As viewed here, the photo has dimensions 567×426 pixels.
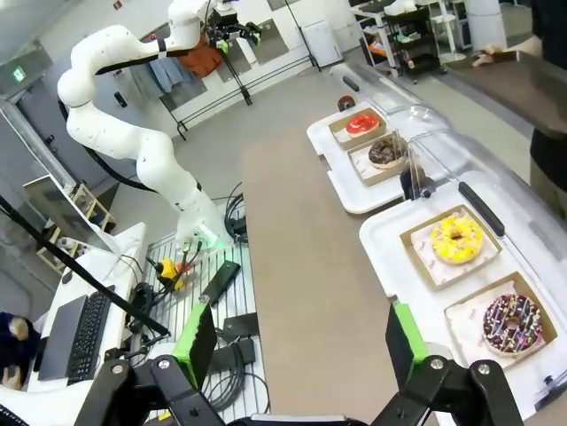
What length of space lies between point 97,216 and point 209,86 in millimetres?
2236

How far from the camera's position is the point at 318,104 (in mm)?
3138

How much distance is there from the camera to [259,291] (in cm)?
65.5

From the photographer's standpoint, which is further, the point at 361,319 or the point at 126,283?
the point at 126,283

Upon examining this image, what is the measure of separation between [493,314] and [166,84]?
4.445m

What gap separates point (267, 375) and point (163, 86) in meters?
4.284

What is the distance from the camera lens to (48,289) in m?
2.450

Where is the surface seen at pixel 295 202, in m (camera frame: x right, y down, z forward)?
(0.030, -0.044, 0.802)

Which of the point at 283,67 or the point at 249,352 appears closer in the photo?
the point at 249,352

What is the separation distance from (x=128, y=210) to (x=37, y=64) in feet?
8.153

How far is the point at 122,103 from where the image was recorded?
3829 millimetres

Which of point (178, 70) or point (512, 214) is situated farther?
point (178, 70)

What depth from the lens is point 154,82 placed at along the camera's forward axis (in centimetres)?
384.1

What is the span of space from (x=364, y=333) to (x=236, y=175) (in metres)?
2.473

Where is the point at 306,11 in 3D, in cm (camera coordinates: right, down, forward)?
(30.3, -266.4, 350.3)

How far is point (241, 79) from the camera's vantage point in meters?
4.033

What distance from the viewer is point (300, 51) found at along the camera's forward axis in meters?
3.927

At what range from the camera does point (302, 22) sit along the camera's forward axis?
3.602 metres

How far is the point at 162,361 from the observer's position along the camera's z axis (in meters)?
0.094

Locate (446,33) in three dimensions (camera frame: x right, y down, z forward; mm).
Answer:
(1575, -1806, 2463)

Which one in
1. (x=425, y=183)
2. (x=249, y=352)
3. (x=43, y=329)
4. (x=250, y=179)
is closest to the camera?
(x=425, y=183)

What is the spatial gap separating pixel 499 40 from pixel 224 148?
10.133 ft

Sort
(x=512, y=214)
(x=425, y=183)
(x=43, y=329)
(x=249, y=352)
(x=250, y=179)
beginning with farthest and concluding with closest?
(x=43, y=329) > (x=250, y=179) > (x=249, y=352) > (x=425, y=183) > (x=512, y=214)
